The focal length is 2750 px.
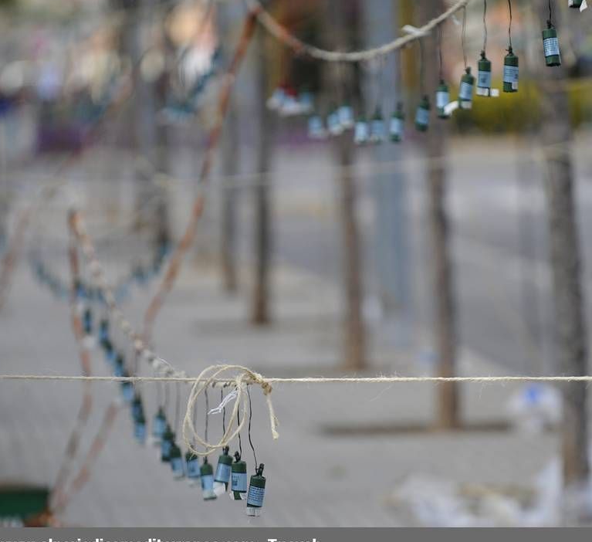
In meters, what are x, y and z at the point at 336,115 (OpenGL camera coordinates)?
(0.19, 0.71, -12.59)

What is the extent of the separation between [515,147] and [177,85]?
181 ft

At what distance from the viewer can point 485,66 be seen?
8617mm

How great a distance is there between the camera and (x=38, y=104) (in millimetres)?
56000

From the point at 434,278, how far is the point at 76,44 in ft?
52.8

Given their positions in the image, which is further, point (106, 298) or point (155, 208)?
point (155, 208)

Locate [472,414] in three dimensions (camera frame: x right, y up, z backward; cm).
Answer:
(146, -118, -2269)

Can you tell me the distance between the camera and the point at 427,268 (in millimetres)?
41781

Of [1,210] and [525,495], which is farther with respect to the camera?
[1,210]

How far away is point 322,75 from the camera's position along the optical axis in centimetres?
5631

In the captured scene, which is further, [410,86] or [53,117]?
[53,117]

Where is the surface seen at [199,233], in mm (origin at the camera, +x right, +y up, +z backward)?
(-1605, 623, -45750)

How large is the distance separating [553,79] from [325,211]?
44.6 m

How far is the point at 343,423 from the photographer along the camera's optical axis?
22.4 m

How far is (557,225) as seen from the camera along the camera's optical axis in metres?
16.5

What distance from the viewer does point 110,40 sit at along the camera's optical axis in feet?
169

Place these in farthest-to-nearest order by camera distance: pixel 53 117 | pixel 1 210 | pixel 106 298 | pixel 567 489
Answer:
pixel 53 117 → pixel 1 210 → pixel 567 489 → pixel 106 298

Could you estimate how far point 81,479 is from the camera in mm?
15610

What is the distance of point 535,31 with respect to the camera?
1931 centimetres

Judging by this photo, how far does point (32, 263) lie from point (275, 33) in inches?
776

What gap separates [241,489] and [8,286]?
29430 millimetres

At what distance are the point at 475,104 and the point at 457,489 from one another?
3996 cm

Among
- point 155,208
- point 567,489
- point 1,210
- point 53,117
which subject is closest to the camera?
point 567,489
